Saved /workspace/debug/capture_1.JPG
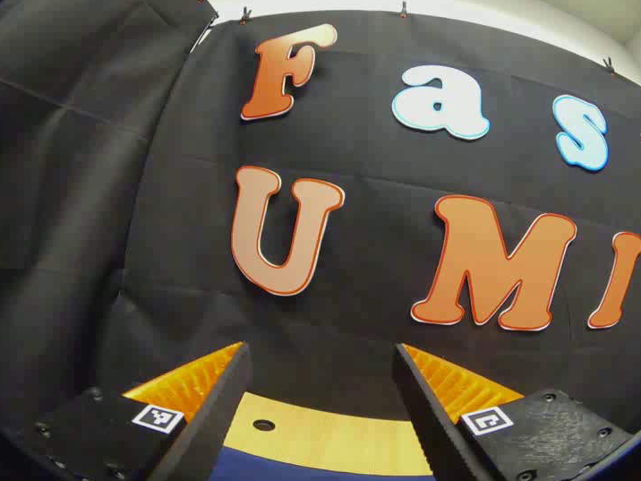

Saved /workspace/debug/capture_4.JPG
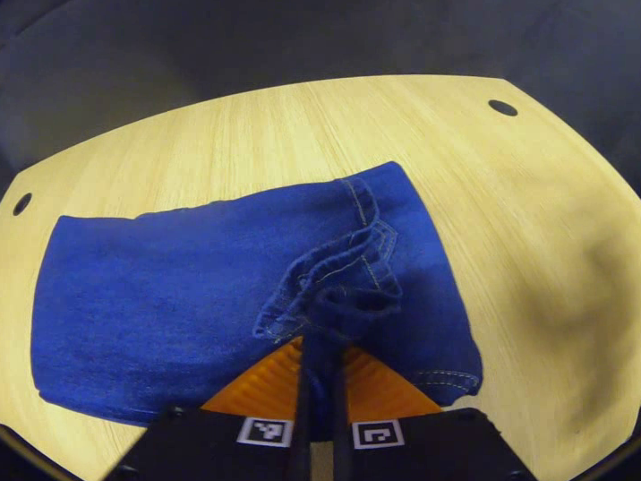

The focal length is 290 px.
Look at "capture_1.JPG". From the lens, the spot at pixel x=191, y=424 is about 6.7 cm away.
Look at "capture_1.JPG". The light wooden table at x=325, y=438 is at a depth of 51.2 cm.
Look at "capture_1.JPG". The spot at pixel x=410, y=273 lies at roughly 50.7 cm from the camera.
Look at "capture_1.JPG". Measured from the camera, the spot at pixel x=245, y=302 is 62.9 cm away.
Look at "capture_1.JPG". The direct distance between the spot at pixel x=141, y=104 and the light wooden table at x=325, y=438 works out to 105.4 cm.
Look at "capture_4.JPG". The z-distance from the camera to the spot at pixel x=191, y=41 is 27.7 cm.
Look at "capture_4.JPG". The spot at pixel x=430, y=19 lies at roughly 29.1 cm from the camera.
